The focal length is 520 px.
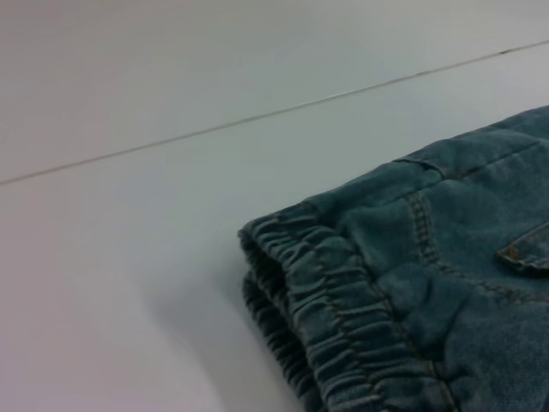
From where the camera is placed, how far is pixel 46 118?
397 millimetres

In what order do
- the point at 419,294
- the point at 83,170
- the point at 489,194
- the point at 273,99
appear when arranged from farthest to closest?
1. the point at 273,99
2. the point at 83,170
3. the point at 489,194
4. the point at 419,294

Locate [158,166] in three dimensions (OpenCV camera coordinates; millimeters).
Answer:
(-75, -29, 355)

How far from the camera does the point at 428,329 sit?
0.233 m

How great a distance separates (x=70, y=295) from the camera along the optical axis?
0.269m

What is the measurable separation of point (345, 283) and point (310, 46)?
33.6cm

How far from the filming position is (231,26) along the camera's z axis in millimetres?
549

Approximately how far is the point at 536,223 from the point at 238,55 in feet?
1.003

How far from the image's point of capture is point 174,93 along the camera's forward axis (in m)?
0.433

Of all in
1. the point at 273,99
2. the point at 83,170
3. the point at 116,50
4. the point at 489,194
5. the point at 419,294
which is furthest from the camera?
the point at 116,50

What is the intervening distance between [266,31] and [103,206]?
0.990 feet

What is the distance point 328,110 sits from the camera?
0.422m

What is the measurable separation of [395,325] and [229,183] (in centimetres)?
15.4

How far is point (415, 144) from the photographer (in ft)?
1.273

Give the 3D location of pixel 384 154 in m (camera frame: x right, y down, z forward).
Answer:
(0.083, -0.039, 0.376)

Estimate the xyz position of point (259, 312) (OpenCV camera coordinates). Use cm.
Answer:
(-0.5, 5.2, 26.0)

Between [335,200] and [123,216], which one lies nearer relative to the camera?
[335,200]

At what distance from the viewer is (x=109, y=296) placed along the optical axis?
0.270 metres

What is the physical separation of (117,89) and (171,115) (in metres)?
0.062

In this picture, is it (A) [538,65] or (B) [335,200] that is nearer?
(B) [335,200]

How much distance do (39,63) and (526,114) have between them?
1.340 ft

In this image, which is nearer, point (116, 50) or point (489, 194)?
point (489, 194)

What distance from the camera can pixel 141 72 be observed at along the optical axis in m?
0.460
